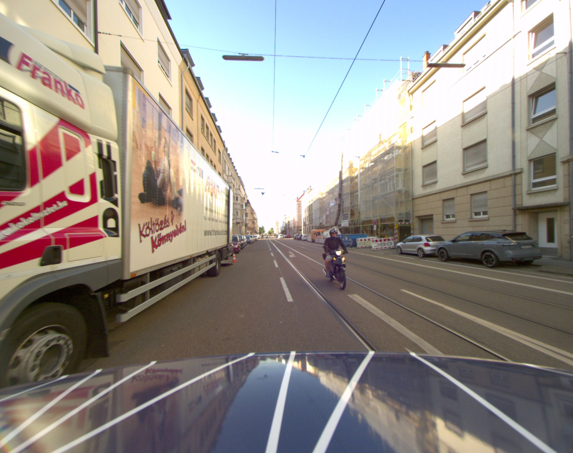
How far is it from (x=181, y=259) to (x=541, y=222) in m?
16.7

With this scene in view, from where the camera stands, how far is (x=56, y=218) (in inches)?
93.3

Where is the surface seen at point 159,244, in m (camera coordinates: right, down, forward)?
(-2.31, 0.33, 4.28)

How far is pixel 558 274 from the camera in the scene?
802 centimetres

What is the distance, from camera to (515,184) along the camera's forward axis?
40.3 ft

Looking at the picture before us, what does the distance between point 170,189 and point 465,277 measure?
9.92 meters

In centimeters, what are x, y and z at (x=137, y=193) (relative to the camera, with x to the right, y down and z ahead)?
(-222, -49, 358)

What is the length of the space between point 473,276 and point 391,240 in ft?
41.8

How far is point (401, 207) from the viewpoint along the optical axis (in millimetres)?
23055

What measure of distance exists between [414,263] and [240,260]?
35.9 feet

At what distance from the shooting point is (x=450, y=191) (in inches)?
662

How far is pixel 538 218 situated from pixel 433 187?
7.62m

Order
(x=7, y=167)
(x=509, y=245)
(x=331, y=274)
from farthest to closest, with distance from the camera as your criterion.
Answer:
(x=509, y=245) → (x=331, y=274) → (x=7, y=167)

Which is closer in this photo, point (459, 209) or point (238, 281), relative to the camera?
point (238, 281)

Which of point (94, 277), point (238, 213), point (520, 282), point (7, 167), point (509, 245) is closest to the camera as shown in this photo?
point (7, 167)

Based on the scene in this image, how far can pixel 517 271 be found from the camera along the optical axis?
931cm

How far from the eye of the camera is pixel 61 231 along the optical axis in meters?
2.44

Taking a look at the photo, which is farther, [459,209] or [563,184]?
[459,209]

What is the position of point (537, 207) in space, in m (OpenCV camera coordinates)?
(12.29, -0.89, 11.02)

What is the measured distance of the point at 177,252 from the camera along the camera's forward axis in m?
5.11

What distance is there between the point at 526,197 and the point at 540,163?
99.9 inches

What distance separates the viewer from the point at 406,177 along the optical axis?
2201 centimetres

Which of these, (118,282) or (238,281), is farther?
(238,281)
